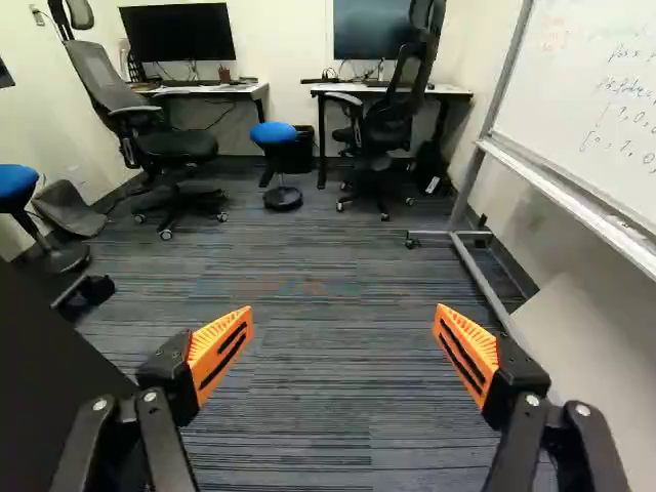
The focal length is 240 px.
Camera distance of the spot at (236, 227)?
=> 176.8 centimetres
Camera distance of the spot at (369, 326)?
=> 115.7 centimetres
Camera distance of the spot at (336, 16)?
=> 174.1 centimetres
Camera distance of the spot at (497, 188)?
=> 154.3 centimetres
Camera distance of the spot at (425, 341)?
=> 109.8 centimetres
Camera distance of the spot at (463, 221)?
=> 183.4 centimetres
